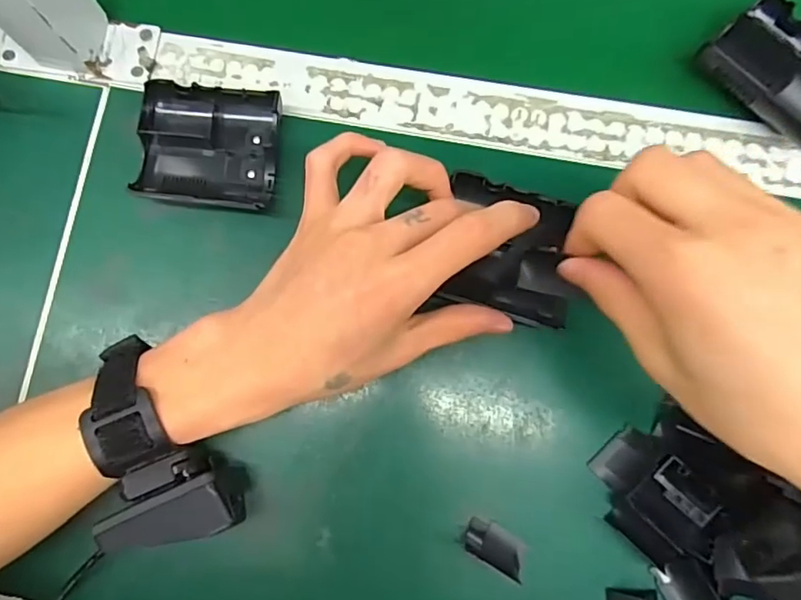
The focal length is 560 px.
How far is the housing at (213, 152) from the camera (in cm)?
32.3
